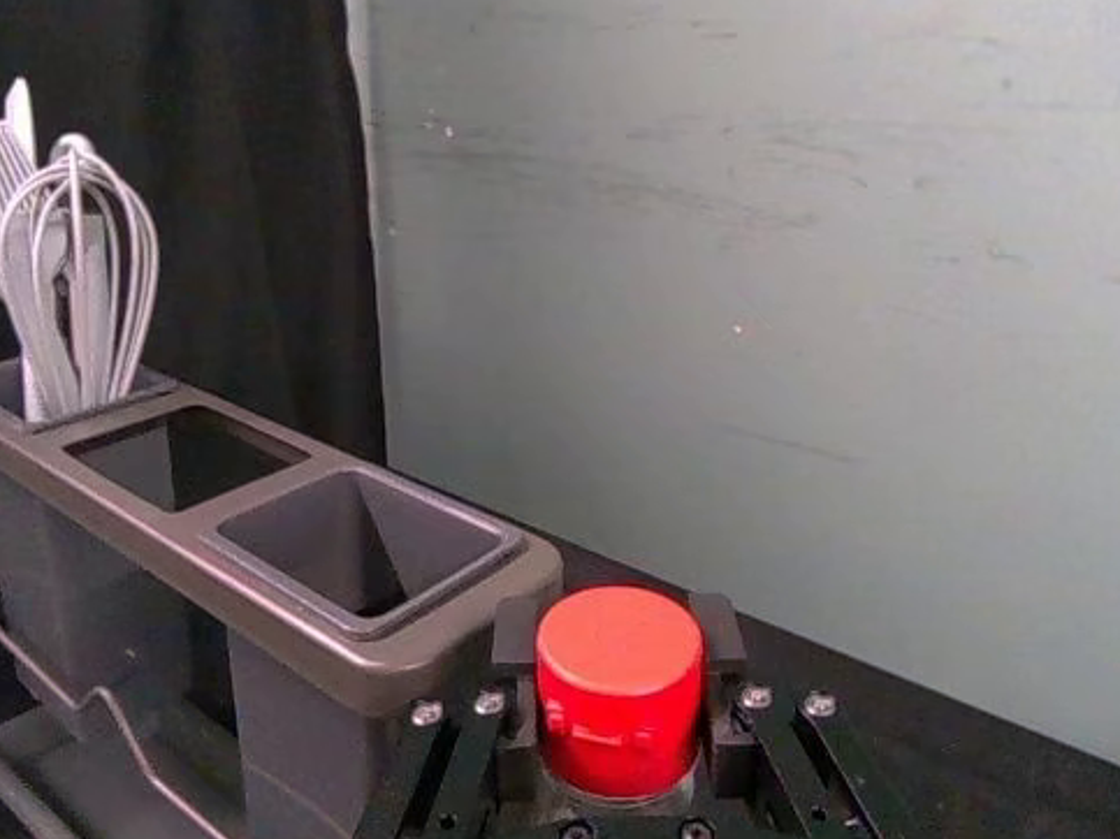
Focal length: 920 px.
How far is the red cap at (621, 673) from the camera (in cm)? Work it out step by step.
Real size ≈ 3.0 cm
Edges: (621, 585), (621, 800)
Size in the image = 800 - 585 = 215 px
Distance from the camera = focal length · real size / size in the image = 920 · 3.0 / 215 = 12.8 cm
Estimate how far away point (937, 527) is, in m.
0.676
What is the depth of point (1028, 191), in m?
0.591
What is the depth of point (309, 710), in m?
0.206
